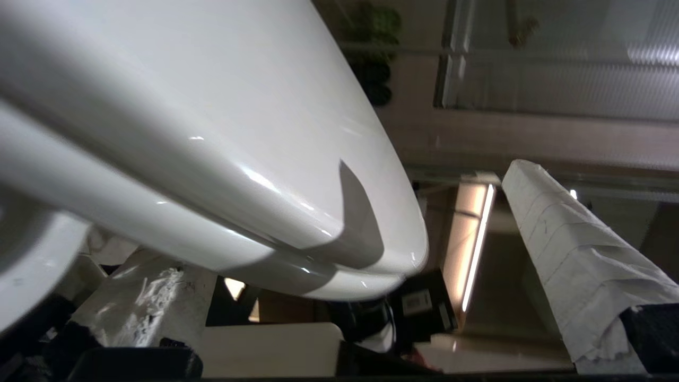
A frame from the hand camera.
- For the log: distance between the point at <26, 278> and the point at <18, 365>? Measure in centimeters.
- That's roughly 29.3 centimetres.
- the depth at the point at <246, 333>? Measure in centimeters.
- Looks like 44.2 centimetres.
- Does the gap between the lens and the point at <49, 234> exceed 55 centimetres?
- no
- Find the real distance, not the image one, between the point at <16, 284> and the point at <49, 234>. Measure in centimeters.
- It's about 4.5 centimetres.
